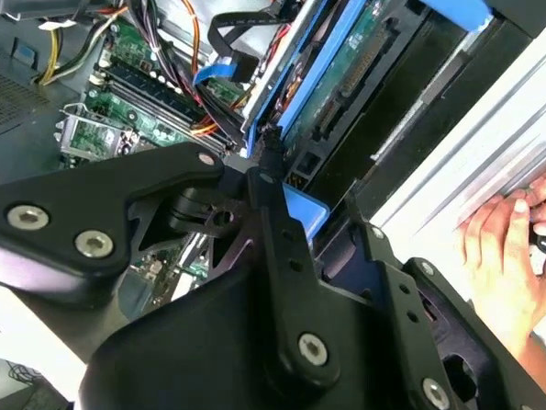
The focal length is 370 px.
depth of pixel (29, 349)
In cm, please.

6.3

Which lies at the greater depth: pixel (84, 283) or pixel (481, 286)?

pixel (481, 286)

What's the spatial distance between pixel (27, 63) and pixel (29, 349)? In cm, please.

40.7

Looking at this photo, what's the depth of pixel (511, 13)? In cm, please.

16.9

